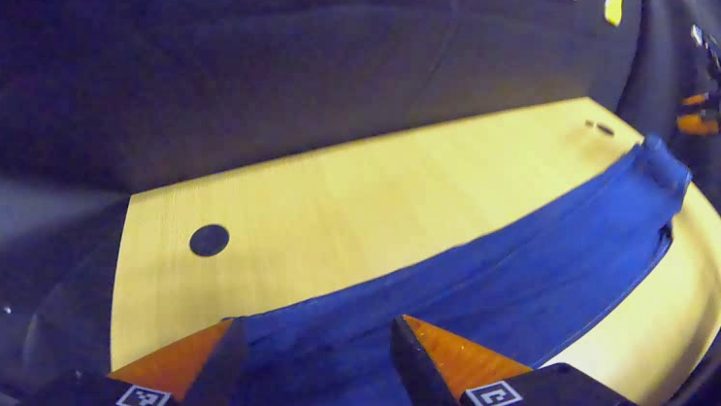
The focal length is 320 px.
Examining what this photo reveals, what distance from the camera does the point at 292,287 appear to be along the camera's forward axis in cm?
31.0

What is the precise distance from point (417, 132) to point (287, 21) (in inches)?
12.26

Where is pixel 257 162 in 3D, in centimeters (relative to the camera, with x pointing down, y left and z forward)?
(-6.5, 14.6, 42.1)

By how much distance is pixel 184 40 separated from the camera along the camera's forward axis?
20.8 cm

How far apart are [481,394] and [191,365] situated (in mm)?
106

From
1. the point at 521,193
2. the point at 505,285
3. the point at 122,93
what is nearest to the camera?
the point at 122,93

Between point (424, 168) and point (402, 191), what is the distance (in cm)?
6.3

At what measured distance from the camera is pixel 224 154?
379mm

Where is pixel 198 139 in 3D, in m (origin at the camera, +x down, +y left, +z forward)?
(-0.087, 0.195, 0.332)

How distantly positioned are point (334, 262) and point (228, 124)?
0.220m

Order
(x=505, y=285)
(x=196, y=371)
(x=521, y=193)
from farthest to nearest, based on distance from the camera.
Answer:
(x=521, y=193) > (x=505, y=285) > (x=196, y=371)

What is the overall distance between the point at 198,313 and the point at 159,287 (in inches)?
2.51

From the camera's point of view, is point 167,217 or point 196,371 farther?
point 167,217

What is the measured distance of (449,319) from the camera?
28.4 centimetres

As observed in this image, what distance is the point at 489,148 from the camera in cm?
48.1

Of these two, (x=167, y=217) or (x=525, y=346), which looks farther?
(x=167, y=217)

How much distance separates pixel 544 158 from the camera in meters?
0.473

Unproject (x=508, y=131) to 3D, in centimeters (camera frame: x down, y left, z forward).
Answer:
(-14.3, -27.9, 51.6)

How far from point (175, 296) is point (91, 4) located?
13.57 inches

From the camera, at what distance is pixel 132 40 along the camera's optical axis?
0.179 m

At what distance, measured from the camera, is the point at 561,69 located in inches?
18.51

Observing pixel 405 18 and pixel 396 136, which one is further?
pixel 396 136

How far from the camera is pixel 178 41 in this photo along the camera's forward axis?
0.673ft
